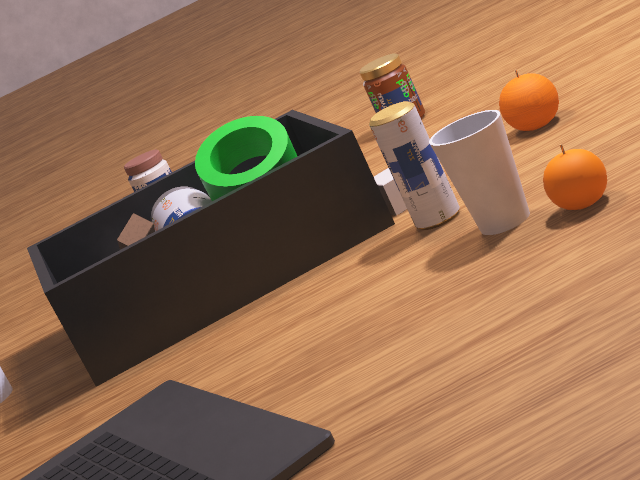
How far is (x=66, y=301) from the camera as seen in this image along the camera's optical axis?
57.49 inches

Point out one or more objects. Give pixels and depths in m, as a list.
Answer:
- can (414, 165): 1.449 m

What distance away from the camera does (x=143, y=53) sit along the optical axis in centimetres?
408.6

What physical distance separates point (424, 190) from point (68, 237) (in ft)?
1.609

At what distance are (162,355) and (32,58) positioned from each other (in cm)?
343.7

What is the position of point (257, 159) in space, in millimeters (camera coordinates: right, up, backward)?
(-80, 103, -1746)

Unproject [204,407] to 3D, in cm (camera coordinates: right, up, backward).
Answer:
(-10.7, -15.5, -126.1)

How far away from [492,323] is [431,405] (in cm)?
12.6

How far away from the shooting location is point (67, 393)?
4.949 feet

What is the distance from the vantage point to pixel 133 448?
1.242 m

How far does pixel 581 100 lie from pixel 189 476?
0.780 m

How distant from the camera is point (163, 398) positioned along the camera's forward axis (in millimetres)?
1329

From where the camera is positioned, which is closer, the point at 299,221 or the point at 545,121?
the point at 299,221

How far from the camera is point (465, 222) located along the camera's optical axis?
1.449m

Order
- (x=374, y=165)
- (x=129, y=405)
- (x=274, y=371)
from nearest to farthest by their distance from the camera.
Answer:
(x=274, y=371) < (x=129, y=405) < (x=374, y=165)

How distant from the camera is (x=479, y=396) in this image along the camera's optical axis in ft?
3.495

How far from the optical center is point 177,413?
4.188ft

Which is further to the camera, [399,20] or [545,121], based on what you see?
[399,20]
